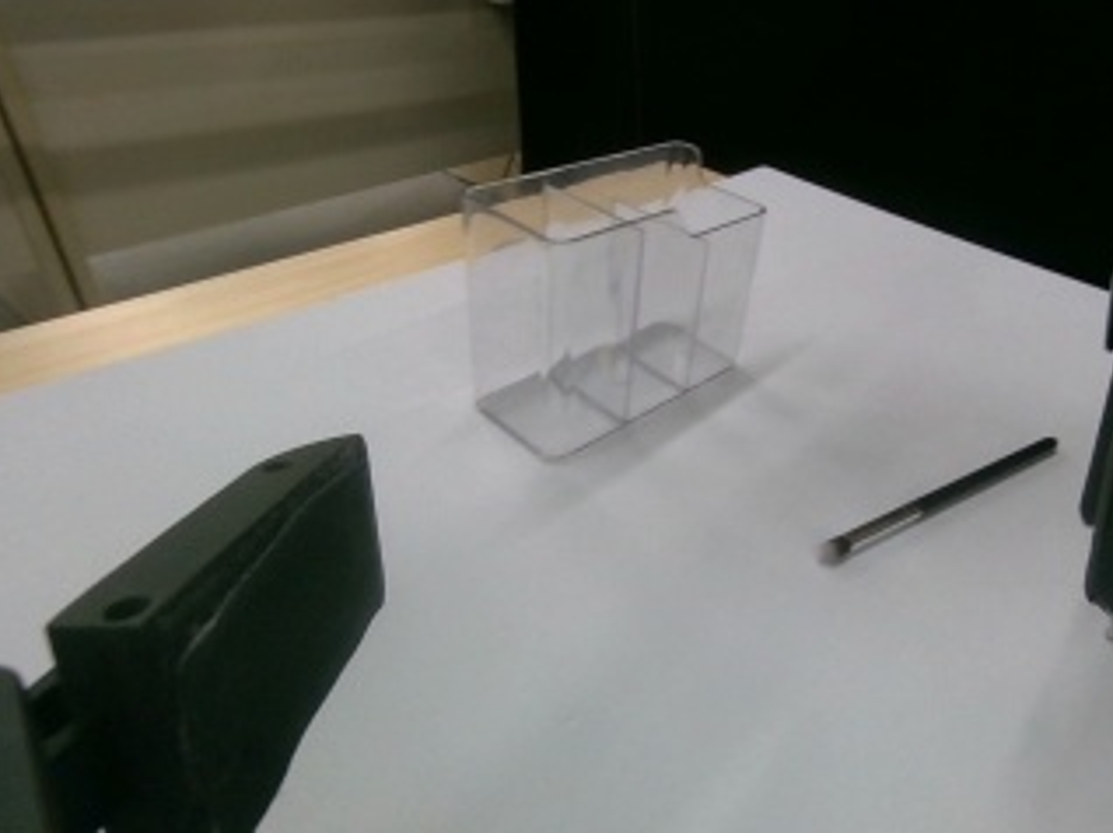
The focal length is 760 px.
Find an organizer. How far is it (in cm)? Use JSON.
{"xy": [614, 246], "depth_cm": 28.2}
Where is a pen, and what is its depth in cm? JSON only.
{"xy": [995, 474], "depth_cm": 33.6}
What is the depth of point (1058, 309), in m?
0.486
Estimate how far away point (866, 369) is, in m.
0.405
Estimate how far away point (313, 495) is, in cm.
7.5
